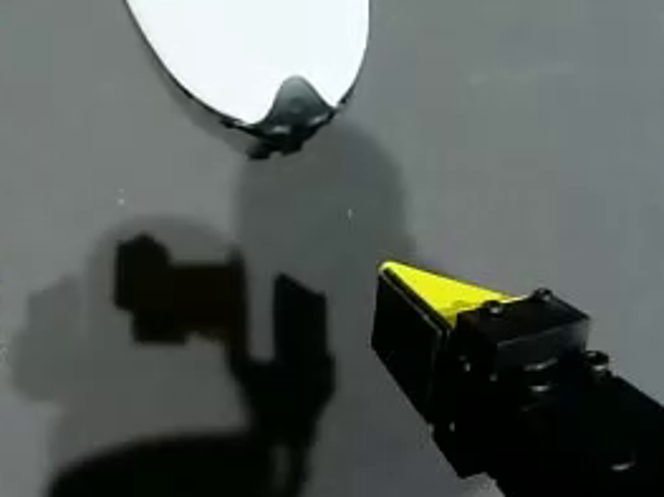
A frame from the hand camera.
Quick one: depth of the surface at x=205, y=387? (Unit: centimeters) 22.7 cm
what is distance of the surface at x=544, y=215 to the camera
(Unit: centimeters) 25.6 cm
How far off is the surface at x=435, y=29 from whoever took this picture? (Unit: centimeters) 24.5 cm
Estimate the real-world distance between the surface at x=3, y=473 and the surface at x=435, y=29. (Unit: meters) 0.300 m
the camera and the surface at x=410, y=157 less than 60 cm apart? Yep
